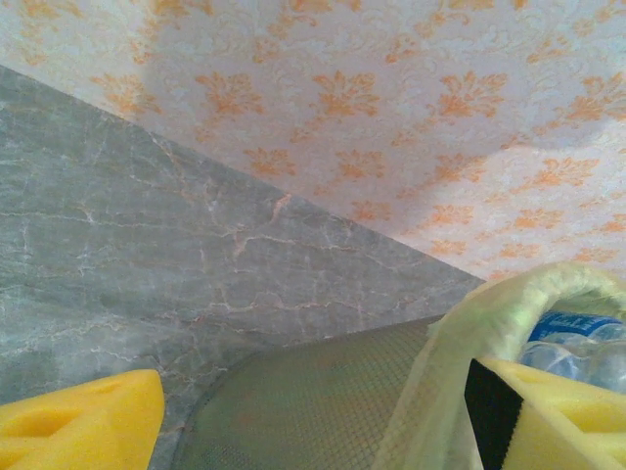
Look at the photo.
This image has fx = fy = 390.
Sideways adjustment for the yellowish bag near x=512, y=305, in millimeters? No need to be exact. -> right 69
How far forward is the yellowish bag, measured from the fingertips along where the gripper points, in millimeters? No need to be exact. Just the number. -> 41
